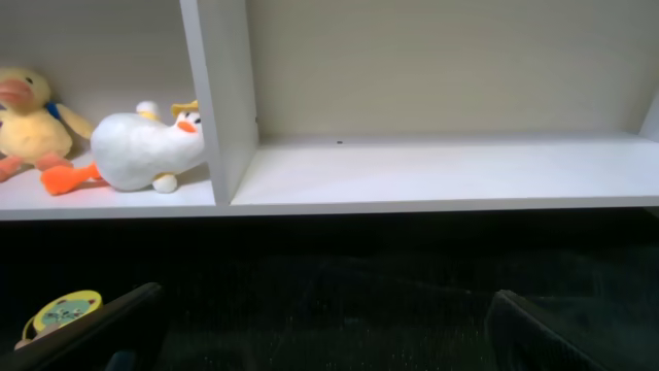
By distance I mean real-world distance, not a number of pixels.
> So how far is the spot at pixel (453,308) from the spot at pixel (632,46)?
42 centimetres
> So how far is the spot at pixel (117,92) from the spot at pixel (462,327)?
47 centimetres
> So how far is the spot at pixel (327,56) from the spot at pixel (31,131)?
35 centimetres
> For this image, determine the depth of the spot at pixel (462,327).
30 centimetres
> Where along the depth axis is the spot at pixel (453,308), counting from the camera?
32 centimetres
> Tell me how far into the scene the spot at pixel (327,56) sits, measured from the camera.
43 centimetres
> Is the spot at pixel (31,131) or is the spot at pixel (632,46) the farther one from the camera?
the spot at pixel (632,46)
